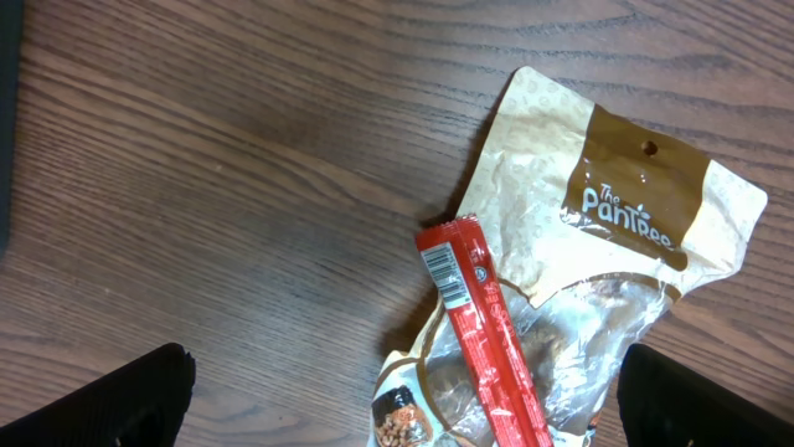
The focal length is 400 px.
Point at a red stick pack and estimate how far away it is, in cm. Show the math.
Pixel: (450, 243)
Edges: (462, 349), (513, 328)
Apparent span = √((513 - 462)² + (349 - 328)²) = 55 px
True span ≈ 2.7 cm
Depth = focal length × true span / apparent span = 400 × 2.7 / 55 = 19.6 cm
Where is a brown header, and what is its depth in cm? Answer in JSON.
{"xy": [635, 181], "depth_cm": 19.3}
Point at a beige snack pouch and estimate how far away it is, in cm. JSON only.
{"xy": [618, 216], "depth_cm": 19.2}
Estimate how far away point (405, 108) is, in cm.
20.1
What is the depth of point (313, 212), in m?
0.216
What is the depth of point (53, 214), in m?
0.217
